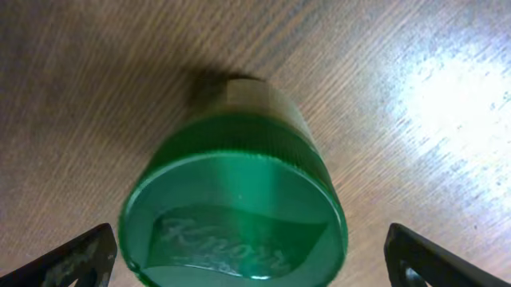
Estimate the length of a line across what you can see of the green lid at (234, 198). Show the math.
True size: about 5.5 cm
Opposite edges: (128, 198), (336, 198)
Size in the image = 336 - 128 = 208 px
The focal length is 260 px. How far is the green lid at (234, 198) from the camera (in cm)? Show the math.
Distance from the camera = focal length * true size / size in the image = 260 * 5.5 / 208 = 6.9 cm
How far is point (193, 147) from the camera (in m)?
0.07
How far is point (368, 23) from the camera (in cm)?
12.4
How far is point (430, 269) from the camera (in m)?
0.07
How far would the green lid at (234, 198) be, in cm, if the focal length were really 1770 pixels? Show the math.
Distance from the camera = focal length * true size / size in the image = 1770 * 5.5 / 208 = 46.8 cm
